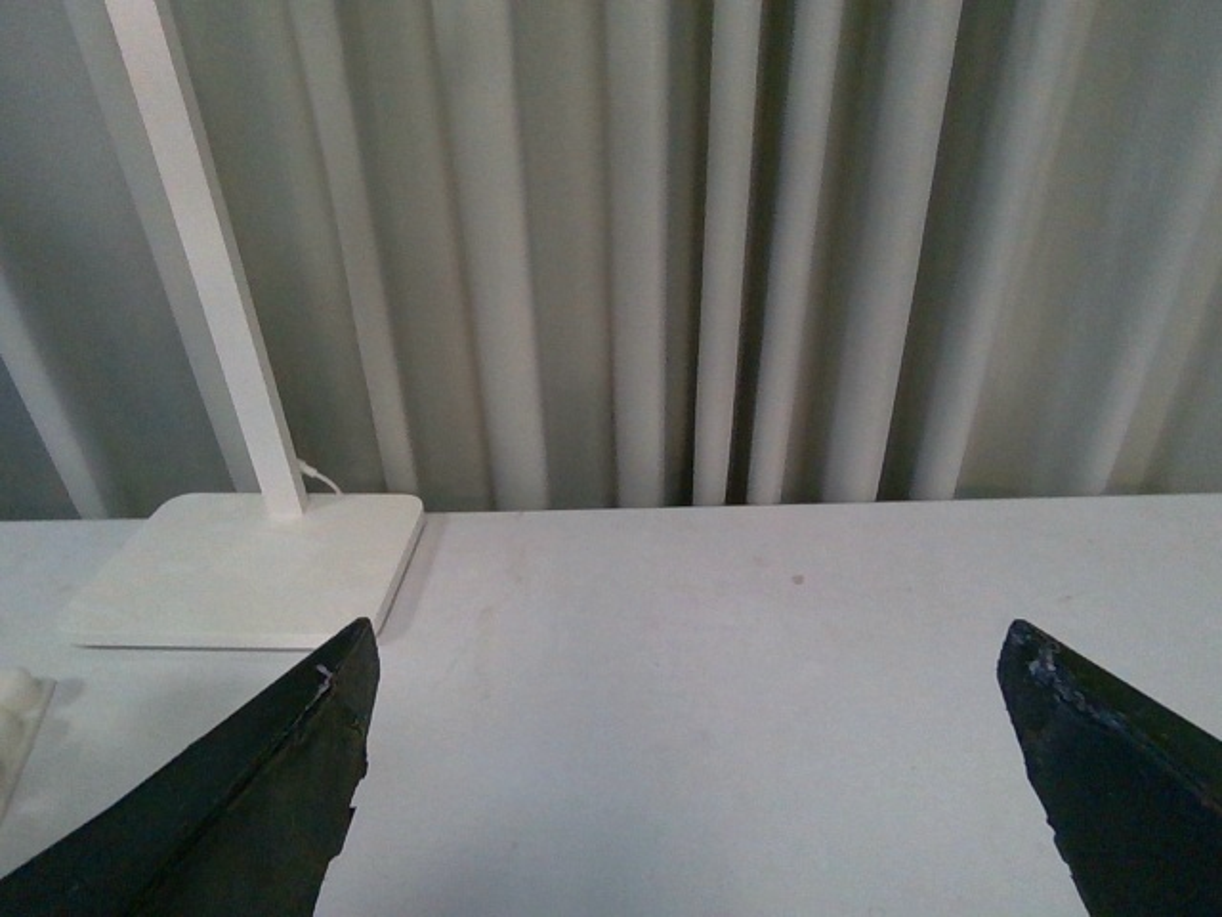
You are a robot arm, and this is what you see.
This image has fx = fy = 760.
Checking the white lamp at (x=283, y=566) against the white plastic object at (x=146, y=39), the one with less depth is the white plastic object.
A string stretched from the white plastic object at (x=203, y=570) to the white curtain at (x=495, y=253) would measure thirty-one centimetres.
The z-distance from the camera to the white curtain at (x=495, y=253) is fifty-five centimetres.
